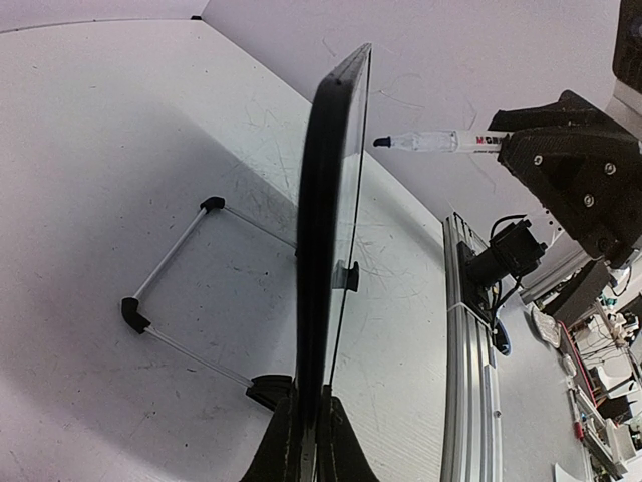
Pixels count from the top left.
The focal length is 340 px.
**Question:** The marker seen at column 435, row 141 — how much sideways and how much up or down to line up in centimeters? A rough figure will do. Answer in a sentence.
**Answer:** Lining up the fingers on the marker seen at column 435, row 141 means moving them 5 cm to the right and 6 cm up.

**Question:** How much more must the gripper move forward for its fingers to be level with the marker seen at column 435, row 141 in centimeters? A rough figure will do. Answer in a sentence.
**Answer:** The marker seen at column 435, row 141 lies ahead of the gripper tips, along the gripper axis, by 8 cm.

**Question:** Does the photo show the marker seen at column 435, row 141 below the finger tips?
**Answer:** No.

